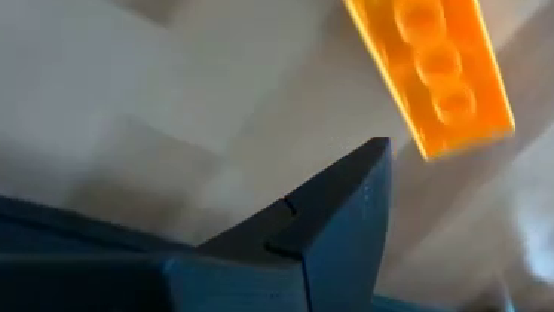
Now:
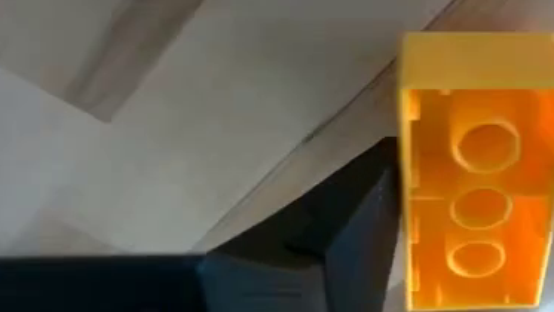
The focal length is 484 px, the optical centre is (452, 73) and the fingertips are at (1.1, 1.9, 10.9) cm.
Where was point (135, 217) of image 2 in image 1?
[199, 112]
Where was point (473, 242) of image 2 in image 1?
[447, 95]
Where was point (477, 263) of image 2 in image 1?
[457, 110]
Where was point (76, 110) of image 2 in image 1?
[145, 22]
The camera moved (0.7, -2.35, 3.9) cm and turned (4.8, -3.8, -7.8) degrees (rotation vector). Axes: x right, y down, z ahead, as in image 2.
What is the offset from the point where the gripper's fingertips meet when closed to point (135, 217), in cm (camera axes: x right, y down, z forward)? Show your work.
Same point in image 1: (199, 112)
Lens distortion: small
Corrected for the turn = (199, 112) rotated by (-4.8, 3.8, 7.8) degrees = (231, 119)
Disparity in y = 119 − 217 = -98 px
Pixels from centre = 119 − 73 = 46 px
Depth = (focal length × move down − pixels from centre × move ahead) ÷ disparity = (484 × (-2.35) − 46 × 3.9) ÷ (-98) = (-1137.4 − 179.4) ÷ (-98) = -1316.8 ÷ (-98) = 13.4 cm
Right of the camera ≈ -8.9 cm
Down from the camera ≈ 4.1 cm
From the fingertips = (right, down, depth) − fingertips = (-8.9, 4.1, 13.4) − (1.1, 1.9, 10.9) = (-10.0, 2.2, 2.5) cm
Would closing now pinch that exact spot? no
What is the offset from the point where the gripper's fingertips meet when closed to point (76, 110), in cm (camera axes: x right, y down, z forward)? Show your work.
Same point in image 1: (145, 22)
Lens distortion: small
Corrected for the turn = (145, 22) rotated by (-4.8, 3.8, 7.8) degrees = (197, 27)
Disparity in x = 197 − 76 = 121 px
Pixels from centre = 197 − 452 = -255 px
Depth = (focal length × move right − pixels from centre × move ahead) ÷ disparity = (484 × 0.7 − (-255) × 3.9) ÷ 121 = (338.8 − (-994.5)) ÷ 121 = 1333.3 ÷ 121 = 11.0 cm
Right of the camera ≈ -8.7 cm
Down from the camera ≈ 0.9 cm
From the fingertips = (right, down, depth) − fingertips = (-8.7, 0.9, 11.0) − (1.1, 1.9, 10.9) = (-9.8, -1.0, 0.1) cm
Would closing now pinch that exact spot? no
